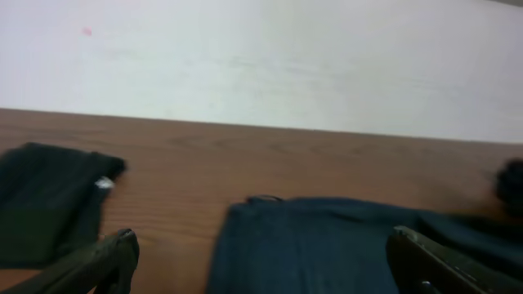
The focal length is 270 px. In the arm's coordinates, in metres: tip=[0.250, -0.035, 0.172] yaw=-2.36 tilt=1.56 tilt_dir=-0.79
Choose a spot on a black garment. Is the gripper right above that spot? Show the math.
Black garment: at (45, 200)
Where the gripper would land: below the picture
Gap right in the picture: about -0.223 m
Gap up in the picture: about 0.166 m
Picture right, in the arm's axes = (cos(yaw), sin(yaw)) = (cos(-2.36), sin(-2.36)) = (-0.710, -0.704)
Picture up, in the arm's axes = (-sin(yaw), cos(yaw)) = (0.704, -0.710)
Move = gap right * picture right + gap up * picture up = -0.223 * (-0.710, -0.704) + 0.166 * (0.704, -0.710) = (0.275, 0.039) m
New position = tip + move = (0.250, -0.035) + (0.275, 0.039) = (0.525, 0.004) m
Distance to move = sqrt(0.275^2 + 0.039^2) = 0.278 m
Lined up (within 0.02 m)? 0.278 >= 0.02, so no
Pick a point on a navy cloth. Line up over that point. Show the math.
Navy cloth: at (310, 244)
Where the gripper would land: below the picture
Gap right in the picture: about 0.087 m
Gap up in the picture: about 0.163 m
Picture right, in the arm's axes = (cos(yaw), sin(yaw)) = (cos(-2.36), sin(-2.36)) = (-0.710, -0.704)
Picture up, in the arm's axes = (-sin(yaw), cos(yaw)) = (0.704, -0.710)
Move = gap right * picture right + gap up * picture up = 0.087 * (-0.710, -0.704) + 0.163 * (0.704, -0.710) = (0.053, -0.177) m
New position = tip + move = (0.250, -0.035) + (0.053, -0.177) = (0.303, -0.212) m
Distance to move = sqrt(0.053^2 + (-0.177)^2) = 0.185 m
Lined up to begin with (within 0.02 m)? 0.185 >= 0.02, so no
